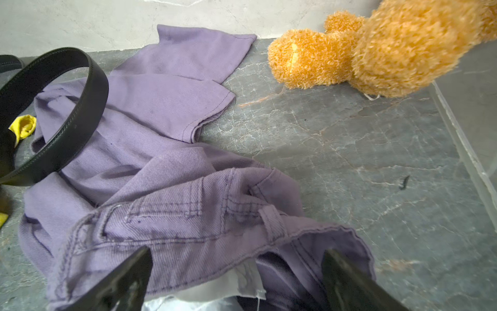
In the gripper's own frame, what is the left/right and up/down move toward the black leather belt at 63,59?
0.310 m to the left, 0.092 m up
How far does the black leather belt at 63,59 lie from the point of view of this shot?
~0.302 m
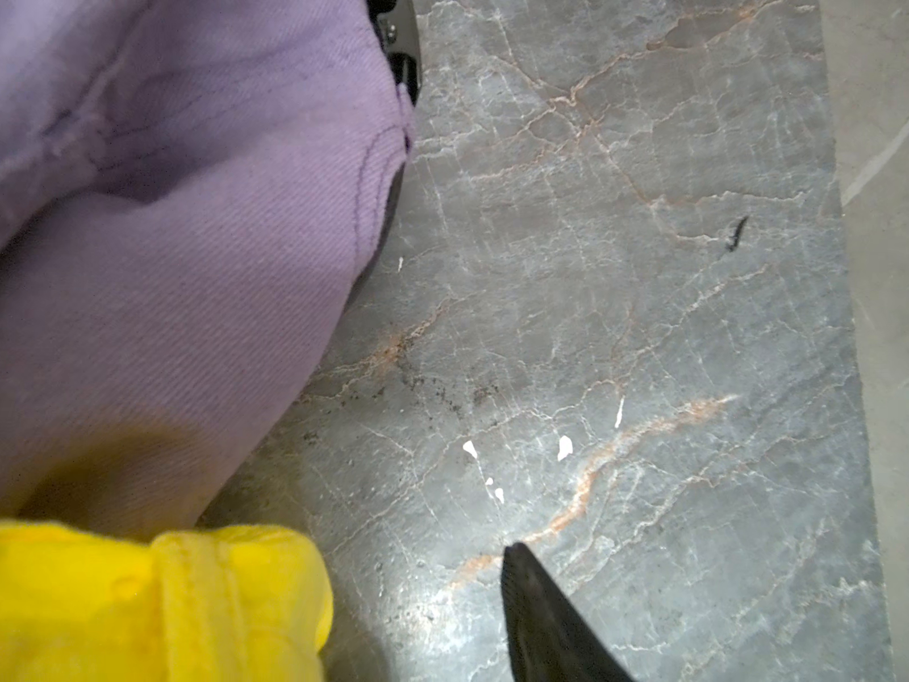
In the gripper's own frame, what is the left/right and up/down move toward the mauve cloth garment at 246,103?
0.055 m to the left, 0.097 m up
How far does the mauve cloth garment lie from the point of view of this shot?
~0.123 m
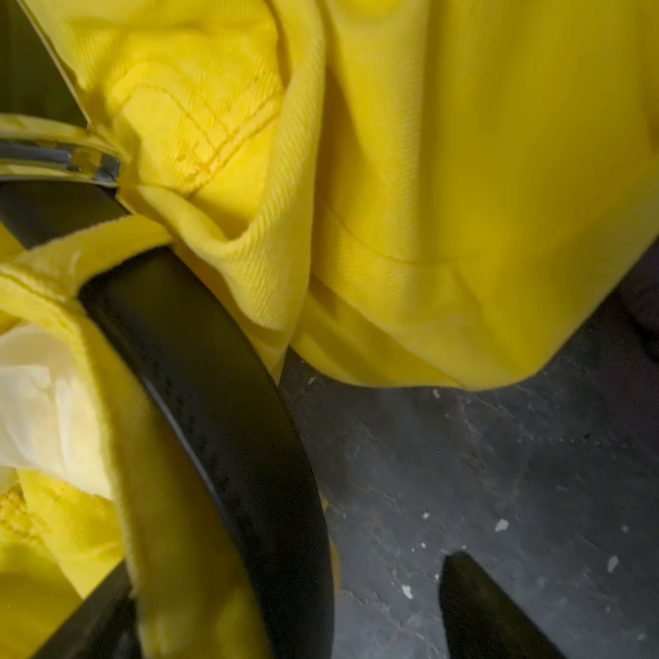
In the gripper's own frame, what is the left/right and up/down move toward the yellow cloth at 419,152?
0.029 m to the right, 0.081 m up
How far does the yellow cloth lie from the point of view of this shot?
~0.104 m
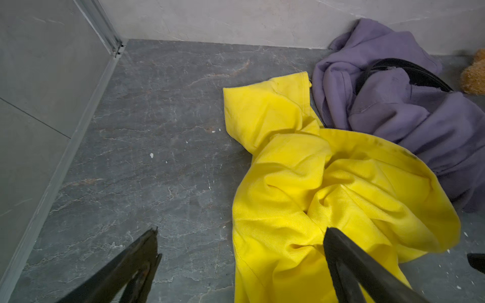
How far does the purple garment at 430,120 lie from the point of view of this shot?
~0.274 m
